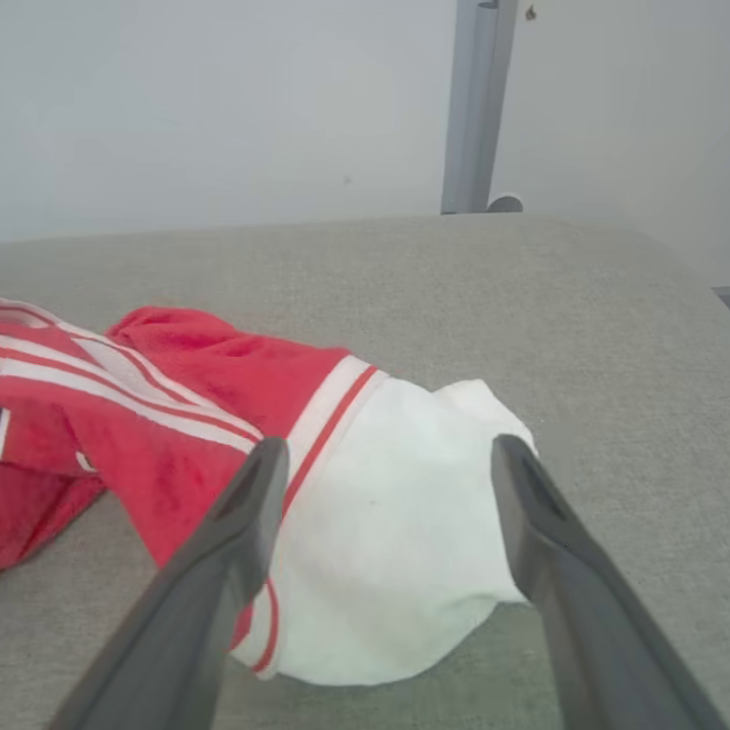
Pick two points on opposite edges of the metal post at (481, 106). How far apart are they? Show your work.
Physical size ≈ 5.6 cm
Endpoints: (449, 104), (502, 108)
Size in pixels = √((502 − 449)² + (108 − 104)²) = 53 px
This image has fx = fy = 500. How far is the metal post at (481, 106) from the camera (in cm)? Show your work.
Depth = focal length × physical size ÷ size in pixels = 500 × 5.6 ÷ 53 = 52.8 cm
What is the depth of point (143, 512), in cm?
15.0
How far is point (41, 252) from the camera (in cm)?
34.9
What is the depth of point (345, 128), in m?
0.49
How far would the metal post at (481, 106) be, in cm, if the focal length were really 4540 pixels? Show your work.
Depth = focal length × physical size ÷ size in pixels = 4540 × 5.6 ÷ 53 = 479.7 cm
